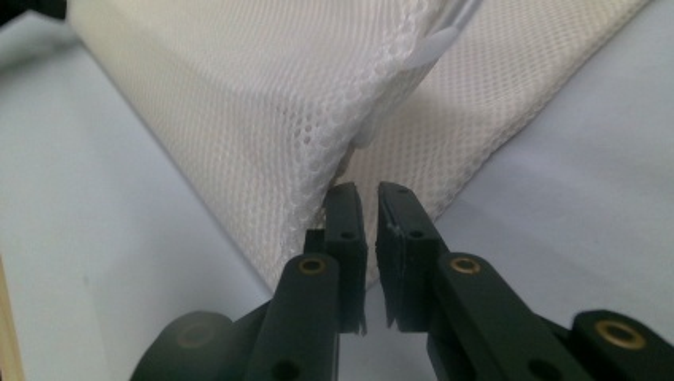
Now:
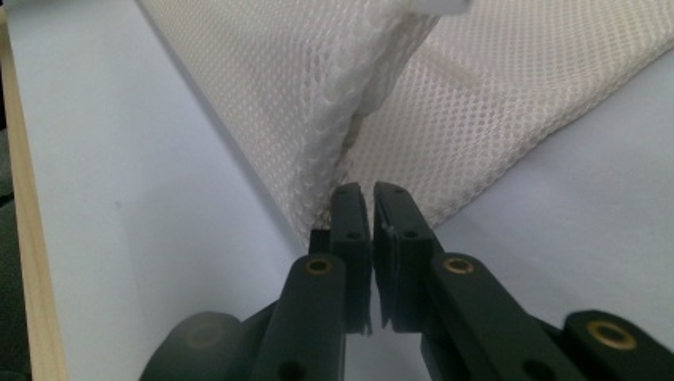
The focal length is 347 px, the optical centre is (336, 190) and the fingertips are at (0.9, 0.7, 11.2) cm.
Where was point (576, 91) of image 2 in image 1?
[510, 108]
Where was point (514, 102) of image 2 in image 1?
[452, 126]
